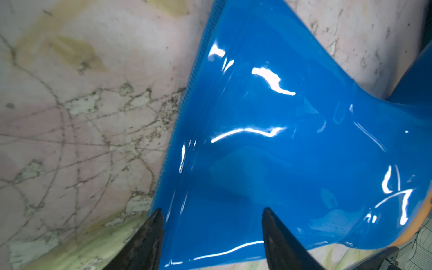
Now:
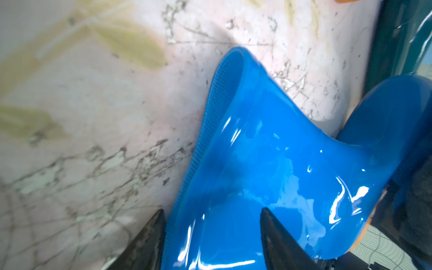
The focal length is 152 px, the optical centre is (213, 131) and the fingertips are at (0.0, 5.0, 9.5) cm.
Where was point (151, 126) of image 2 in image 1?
[173, 72]
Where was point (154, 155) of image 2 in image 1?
[176, 101]
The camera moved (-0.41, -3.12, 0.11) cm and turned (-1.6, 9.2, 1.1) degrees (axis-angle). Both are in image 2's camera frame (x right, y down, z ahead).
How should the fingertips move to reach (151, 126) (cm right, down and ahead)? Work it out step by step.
Match in image 1: (173, 72)
Lens distortion: small
With the camera's turn undone = (173, 72) rotated by (1.6, -9.2, -1.1) degrees = (144, 64)
Disparity in y = 64 - 126 = -62 px
Pixels from centre = 64 - 131 = -67 px
Depth = (focal length · move down - pixels from centre · move ahead) / disparity = (152 · (-3.12) - (-67) · 0.11) / (-62) = (-474.24 - (-7.37)) / (-62) = -466.87 / (-62) = 7.5 cm
Right of the camera = (x - centre x) · depth / focal length = (151 - 213) · 7.5 / 152 = -3.1 cm
Down from the camera = (y - centre y) · depth / focal length = (126 - 131) · 7.5 / 152 = -0.2 cm
From the fingertips = (right, down, depth) - fingertips = (-3.1, -0.2, 7.5) - (0.0, 5.0, 9.5) = (-3.1, -5.2, -2.0) cm
Would the fingertips close on that exact spot? no
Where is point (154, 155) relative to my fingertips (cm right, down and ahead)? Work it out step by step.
Match in image 1: (176, 101)
Lens distortion: small
With the camera's turn undone = (176, 101) rotated by (1.6, -9.2, -1.1) degrees = (148, 96)
Disparity in y = 96 - 155 = -59 px
Pixels from centre = 96 - 131 = -35 px
Depth = (focal length · move down - pixels from centre · move ahead) / disparity = (152 · (-3.12) - (-35) · 0.11) / (-59) = (-474.24 - (-3.85)) / (-59) = -470.39 / (-59) = 8.0 cm
Right of the camera = (x - centre x) · depth / focal length = (154 - 213) · 8.0 / 152 = -3.1 cm
Down from the camera = (y - centre y) · depth / focal length = (155 - 131) · 8.0 / 152 = 1.3 cm
From the fingertips = (right, down, depth) - fingertips = (-3.1, 1.3, 8.0) - (0.0, 5.0, 9.5) = (-3.1, -3.7, -1.5) cm
Would the fingertips close on that exact spot? no
